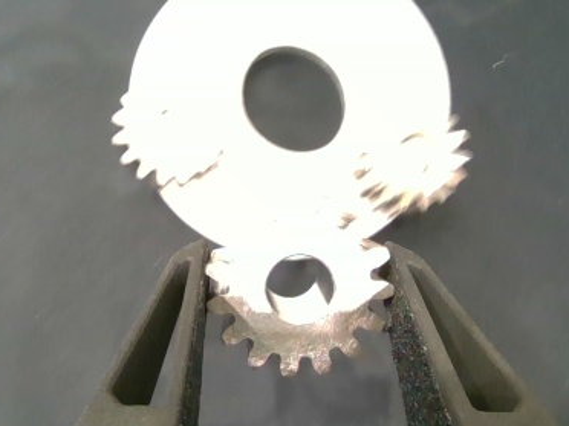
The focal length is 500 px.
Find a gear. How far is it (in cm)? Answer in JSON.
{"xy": [294, 327], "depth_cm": 10.8}
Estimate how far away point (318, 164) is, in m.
0.21
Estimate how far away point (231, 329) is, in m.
0.11
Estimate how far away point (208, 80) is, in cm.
21.1
